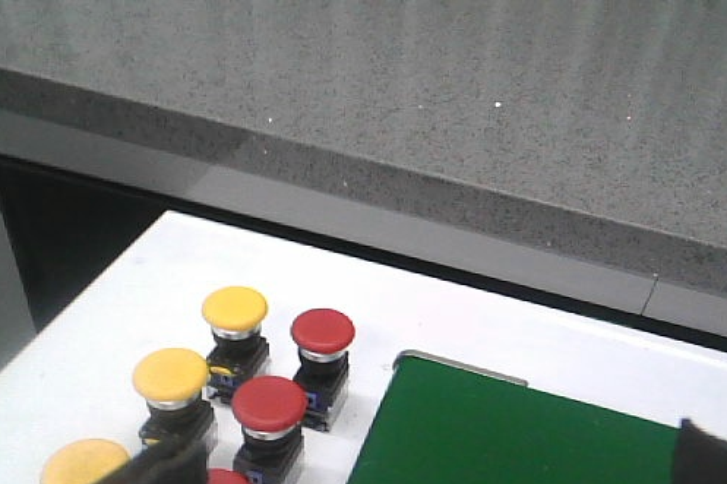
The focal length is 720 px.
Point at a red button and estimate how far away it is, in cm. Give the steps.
Position in the image: (318, 329)
Edge pixels: (291, 331), (354, 331)
Apparent span = 354 - 291 = 63 px
Physical span ≈ 3.7 cm
Distance from the camera = focal length * physical span / apparent span = 720 * 3.7 / 63 = 42.3 cm
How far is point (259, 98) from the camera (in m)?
0.591
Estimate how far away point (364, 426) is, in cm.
47.2
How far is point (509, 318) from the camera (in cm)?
57.8
